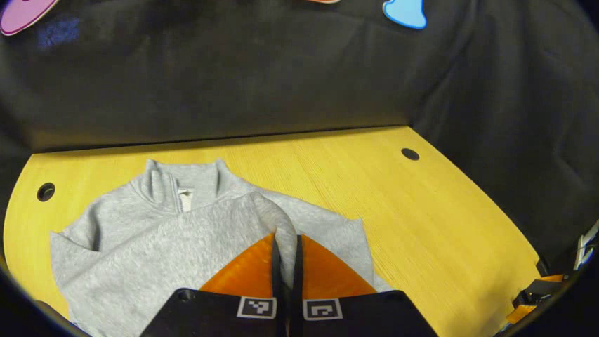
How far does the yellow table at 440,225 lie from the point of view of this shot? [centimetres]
Around 37.3 cm.
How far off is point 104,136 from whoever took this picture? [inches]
Looks like 12.0 in.
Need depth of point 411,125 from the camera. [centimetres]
Maybe 68.2 cm.
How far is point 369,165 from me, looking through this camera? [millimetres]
Depth: 477 mm.
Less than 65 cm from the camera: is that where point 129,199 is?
yes
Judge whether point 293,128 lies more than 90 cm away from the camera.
no
